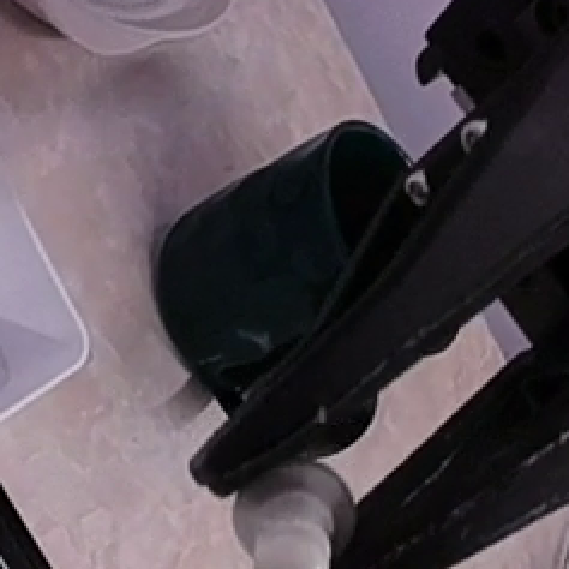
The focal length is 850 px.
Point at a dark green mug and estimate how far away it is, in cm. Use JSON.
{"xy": [253, 260], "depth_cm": 28.5}
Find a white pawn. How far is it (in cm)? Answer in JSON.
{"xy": [296, 517], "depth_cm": 9.7}
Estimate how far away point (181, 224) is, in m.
0.315
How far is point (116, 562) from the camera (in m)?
0.249
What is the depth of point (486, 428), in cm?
11.9
